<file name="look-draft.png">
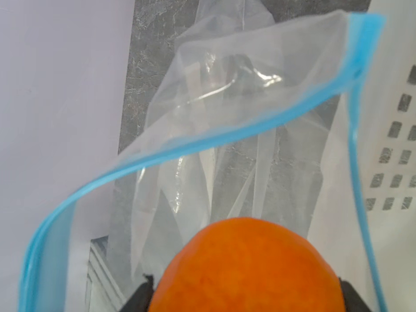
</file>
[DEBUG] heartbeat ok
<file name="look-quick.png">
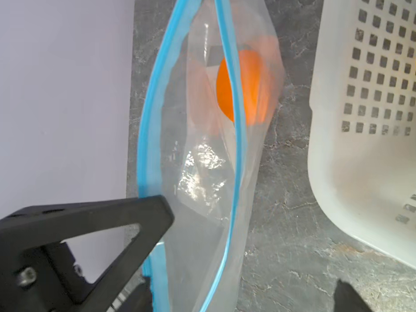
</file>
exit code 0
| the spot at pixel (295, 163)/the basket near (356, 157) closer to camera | the basket near (356, 157) |
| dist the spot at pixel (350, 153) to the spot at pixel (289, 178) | 14.4 cm |
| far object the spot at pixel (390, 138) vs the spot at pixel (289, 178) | the spot at pixel (289, 178) |
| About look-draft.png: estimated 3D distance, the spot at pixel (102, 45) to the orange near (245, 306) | 56.6 cm |
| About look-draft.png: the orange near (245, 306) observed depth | 7.0 cm |
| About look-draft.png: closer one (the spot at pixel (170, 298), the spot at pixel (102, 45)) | the spot at pixel (170, 298) |
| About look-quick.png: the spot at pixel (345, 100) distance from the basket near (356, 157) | 3.5 cm |
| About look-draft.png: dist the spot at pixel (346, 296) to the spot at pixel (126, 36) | 57.9 cm |
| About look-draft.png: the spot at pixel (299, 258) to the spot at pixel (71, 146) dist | 57.8 cm |
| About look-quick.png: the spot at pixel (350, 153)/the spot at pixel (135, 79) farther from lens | the spot at pixel (135, 79) |
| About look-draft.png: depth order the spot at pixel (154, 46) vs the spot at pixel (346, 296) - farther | the spot at pixel (154, 46) |
